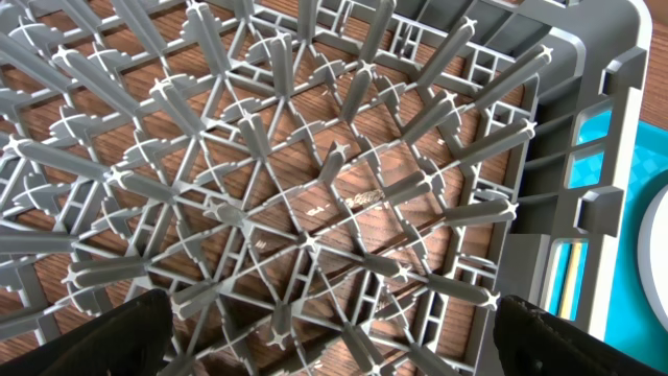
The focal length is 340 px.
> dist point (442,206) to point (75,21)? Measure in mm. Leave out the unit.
319
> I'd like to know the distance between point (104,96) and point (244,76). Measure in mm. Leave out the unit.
101
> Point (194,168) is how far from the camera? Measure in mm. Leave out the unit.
263
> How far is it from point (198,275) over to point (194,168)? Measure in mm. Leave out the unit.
81
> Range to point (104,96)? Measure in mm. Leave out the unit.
234
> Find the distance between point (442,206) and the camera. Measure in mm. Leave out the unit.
276
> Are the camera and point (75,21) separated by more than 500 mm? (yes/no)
no
